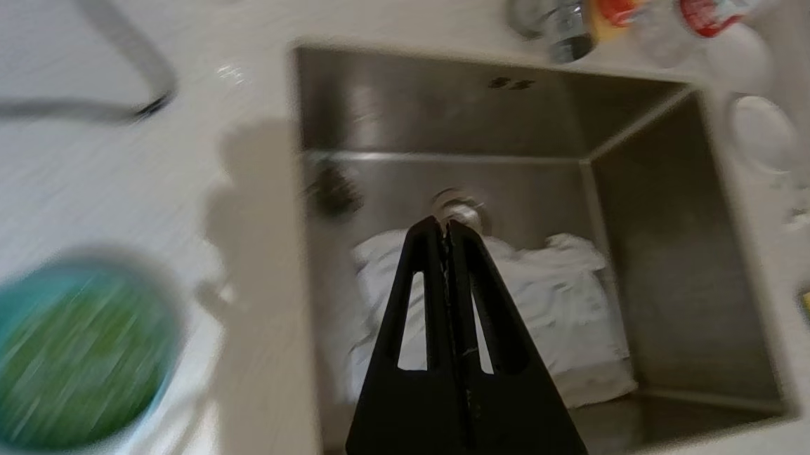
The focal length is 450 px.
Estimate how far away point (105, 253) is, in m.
0.327
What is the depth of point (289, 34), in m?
0.420
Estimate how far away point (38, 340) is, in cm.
30.1
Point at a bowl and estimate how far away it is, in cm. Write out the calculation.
Location: (55, 354)
Opposite edges: (26, 274), (97, 440)
Size in pixels = √((97 − 26)² + (440 − 274)²) = 181 px
Physical size ≈ 12.5 cm
Depth = focal length × physical size ÷ size in pixels = 450 × 12.5 ÷ 181 = 31.1 cm
